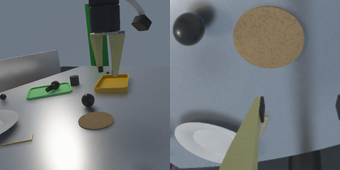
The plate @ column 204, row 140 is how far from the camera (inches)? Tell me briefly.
Close to 18.4 inches.
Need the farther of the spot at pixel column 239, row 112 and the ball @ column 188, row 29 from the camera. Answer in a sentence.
The farther one is the spot at pixel column 239, row 112.
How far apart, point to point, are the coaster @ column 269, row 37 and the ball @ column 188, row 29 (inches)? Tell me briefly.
Straight line: 4.0 inches.
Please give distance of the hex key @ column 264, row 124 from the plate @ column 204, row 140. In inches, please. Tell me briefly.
Straight line: 7.0 inches.
